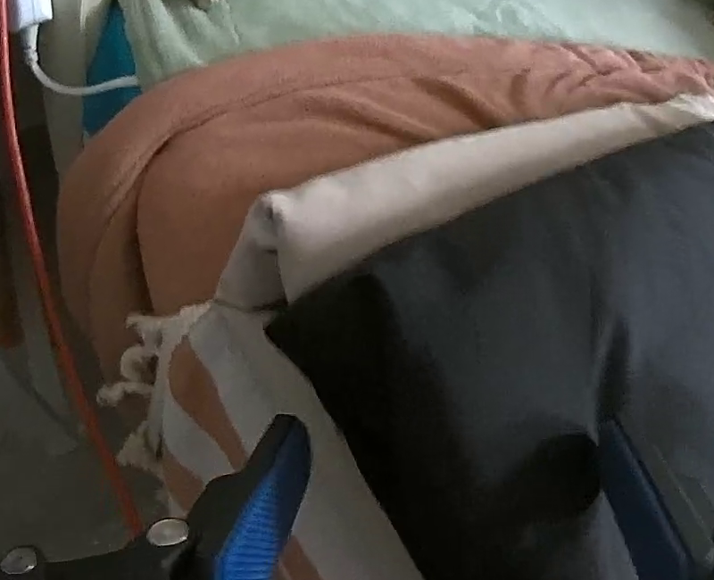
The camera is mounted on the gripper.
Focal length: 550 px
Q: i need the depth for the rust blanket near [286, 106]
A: 23.9 cm
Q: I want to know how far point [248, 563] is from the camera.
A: 7.8 cm
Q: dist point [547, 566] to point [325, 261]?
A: 9.5 cm
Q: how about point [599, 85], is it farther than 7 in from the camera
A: yes
